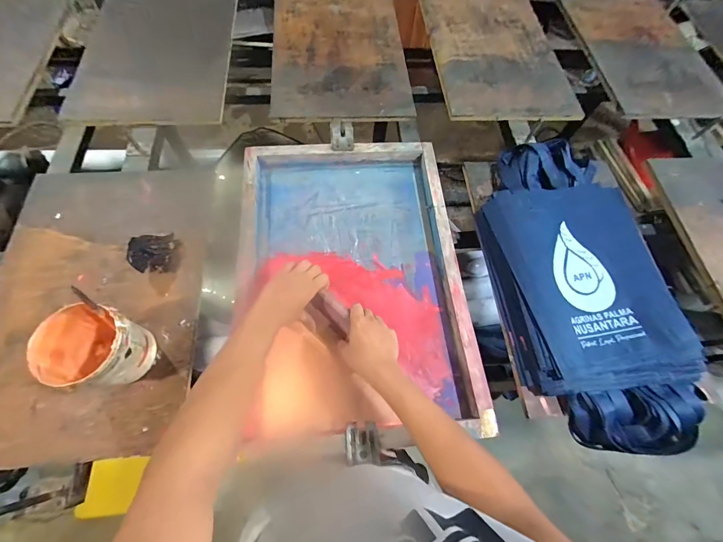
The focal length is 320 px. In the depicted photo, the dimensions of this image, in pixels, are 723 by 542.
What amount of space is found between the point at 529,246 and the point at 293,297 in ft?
1.79

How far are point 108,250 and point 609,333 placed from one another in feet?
3.40

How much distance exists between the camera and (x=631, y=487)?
54.84 inches

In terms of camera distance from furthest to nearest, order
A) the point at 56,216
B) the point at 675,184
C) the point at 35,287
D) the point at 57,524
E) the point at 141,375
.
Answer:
the point at 57,524 > the point at 675,184 > the point at 56,216 > the point at 35,287 > the point at 141,375

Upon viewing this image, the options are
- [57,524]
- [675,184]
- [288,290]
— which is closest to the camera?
[288,290]

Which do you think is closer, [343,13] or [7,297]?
[7,297]

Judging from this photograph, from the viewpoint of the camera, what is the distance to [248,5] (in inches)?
79.60

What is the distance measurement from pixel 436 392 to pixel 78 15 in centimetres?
157.6

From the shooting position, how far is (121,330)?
1.631 ft

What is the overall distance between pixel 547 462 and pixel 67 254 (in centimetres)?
183.8

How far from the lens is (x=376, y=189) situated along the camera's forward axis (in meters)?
0.77

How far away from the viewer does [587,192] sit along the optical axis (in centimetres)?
76.2

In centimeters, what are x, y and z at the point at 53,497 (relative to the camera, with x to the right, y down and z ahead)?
(-49.6, 36.5, 51.3)

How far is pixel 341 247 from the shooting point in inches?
27.80

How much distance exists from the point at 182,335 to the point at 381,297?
400 millimetres

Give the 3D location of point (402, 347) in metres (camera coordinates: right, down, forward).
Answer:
(0.081, 0.152, 0.633)

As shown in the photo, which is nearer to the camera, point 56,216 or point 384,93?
point 56,216

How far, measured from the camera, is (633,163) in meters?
1.65

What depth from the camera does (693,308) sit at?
4.953 feet

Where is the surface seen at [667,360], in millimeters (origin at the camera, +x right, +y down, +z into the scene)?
(579, 169, 601)

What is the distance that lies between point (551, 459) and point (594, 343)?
44.07 inches

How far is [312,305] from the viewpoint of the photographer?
56.4 centimetres

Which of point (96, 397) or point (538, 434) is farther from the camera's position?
point (538, 434)
